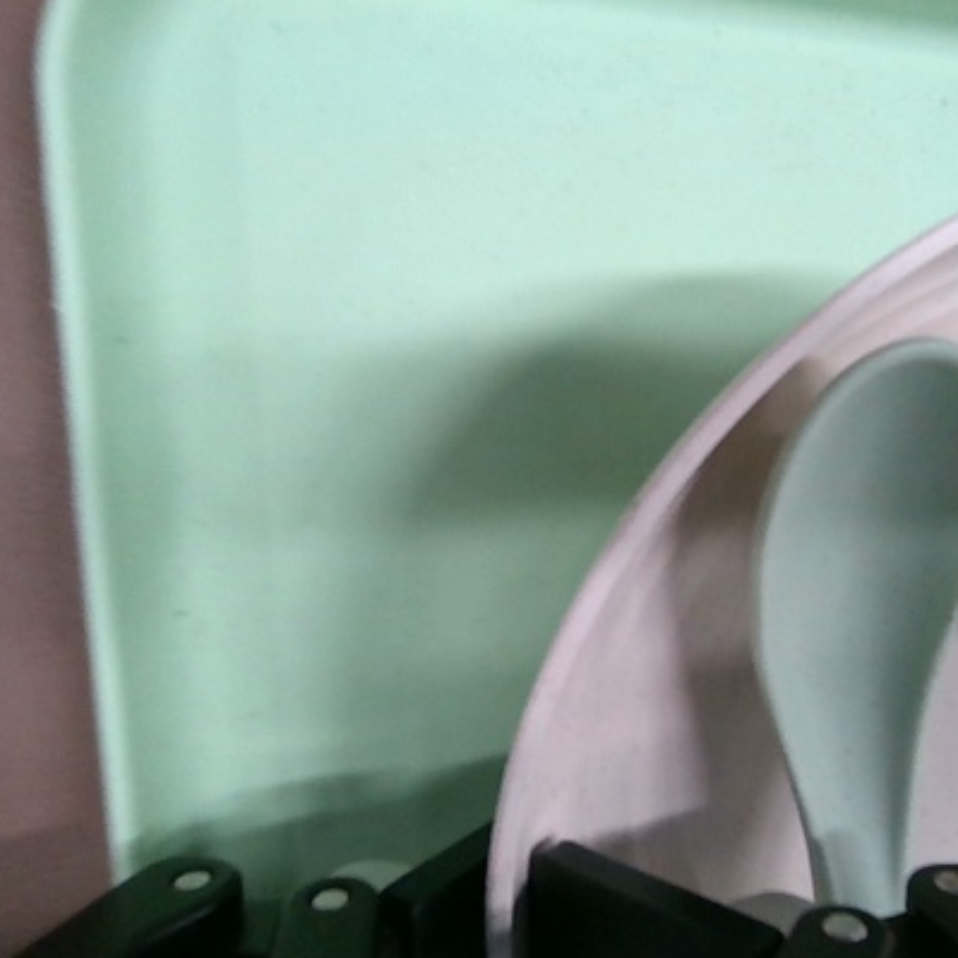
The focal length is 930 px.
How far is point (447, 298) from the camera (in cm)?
14.6
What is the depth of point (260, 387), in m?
0.136
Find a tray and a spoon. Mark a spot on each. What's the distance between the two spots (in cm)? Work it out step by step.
Tray: pixel (430, 214), depth ≈ 14.4 cm
Spoon: pixel (889, 479), depth ≈ 12.8 cm
Difference across the image ≈ 7.8 cm
Depth difference = 14.4 - 12.8 = 1.6 cm
Total distance = sqrt(difference across the image^2 + depth difference^2) = sqrt(7.8^2 + 1.6^2) = 8.0 cm
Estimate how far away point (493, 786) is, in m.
0.153
